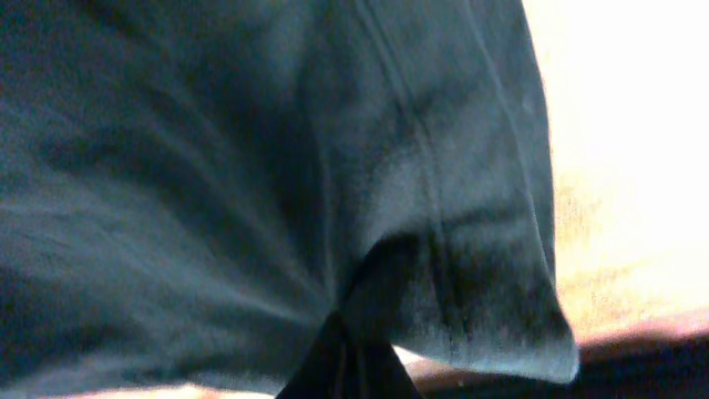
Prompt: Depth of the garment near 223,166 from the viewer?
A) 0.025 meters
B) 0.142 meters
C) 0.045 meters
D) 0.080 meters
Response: B

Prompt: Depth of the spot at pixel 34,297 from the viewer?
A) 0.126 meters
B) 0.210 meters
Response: B

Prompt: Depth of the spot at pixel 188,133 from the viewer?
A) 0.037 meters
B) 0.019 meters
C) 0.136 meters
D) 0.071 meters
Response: C

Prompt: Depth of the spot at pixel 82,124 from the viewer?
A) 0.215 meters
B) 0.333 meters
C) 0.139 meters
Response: C

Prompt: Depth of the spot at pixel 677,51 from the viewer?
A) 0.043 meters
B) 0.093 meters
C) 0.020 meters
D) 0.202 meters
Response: B

